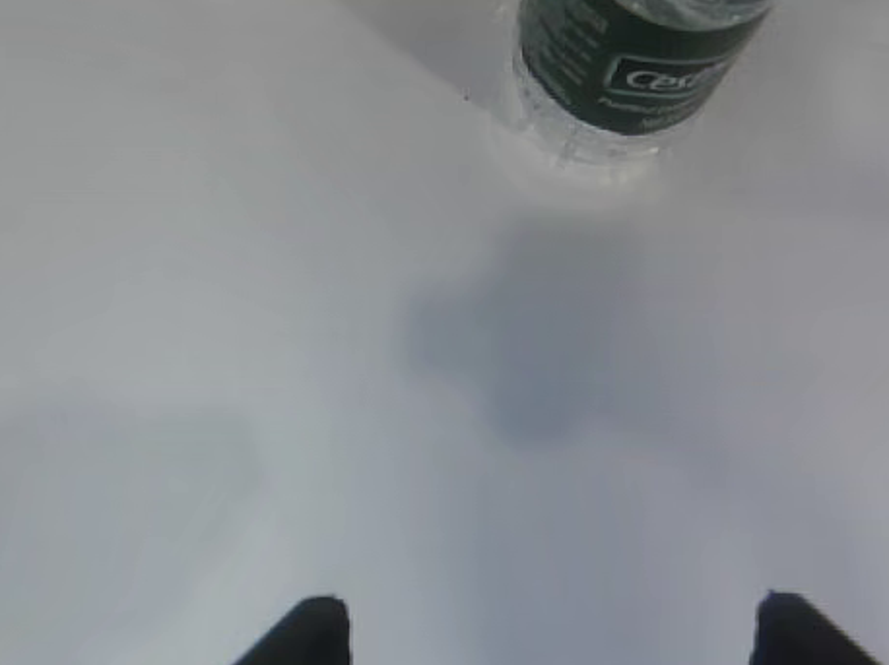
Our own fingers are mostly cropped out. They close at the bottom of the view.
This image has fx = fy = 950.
- Self-check: in my camera frame, up or down to aim at the bottle at column 631, row 57?
- Up
- would 20 centimeters of forward travel leave the gripper short of the bottle at column 631, row 57
- Nope
- Relative to my fingertips, how far to the side is the bottle at column 631, row 57?
- Right 1.7 centimeters
